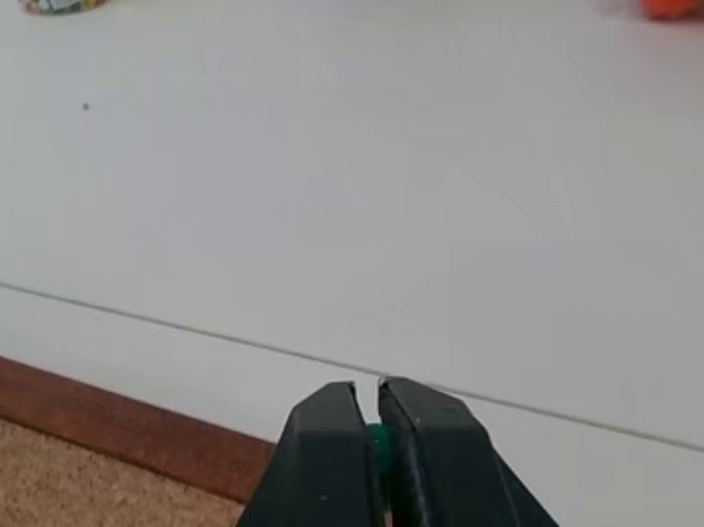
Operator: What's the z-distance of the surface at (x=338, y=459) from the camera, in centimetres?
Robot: 7.4 centimetres
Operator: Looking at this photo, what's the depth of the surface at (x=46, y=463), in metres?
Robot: 0.175 metres
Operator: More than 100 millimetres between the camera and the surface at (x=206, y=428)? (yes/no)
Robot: yes
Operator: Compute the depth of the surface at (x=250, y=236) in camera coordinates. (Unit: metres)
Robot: 0.271 metres
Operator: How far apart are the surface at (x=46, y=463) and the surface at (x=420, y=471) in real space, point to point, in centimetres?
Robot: 13.1 centimetres
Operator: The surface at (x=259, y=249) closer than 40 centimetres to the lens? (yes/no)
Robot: yes
